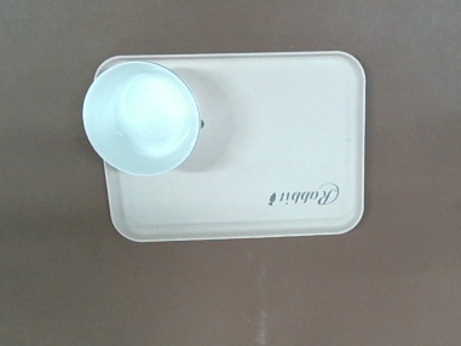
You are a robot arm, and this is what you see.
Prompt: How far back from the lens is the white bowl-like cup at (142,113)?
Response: 52.6 cm.

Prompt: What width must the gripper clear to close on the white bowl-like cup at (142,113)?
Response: 11.9 cm.

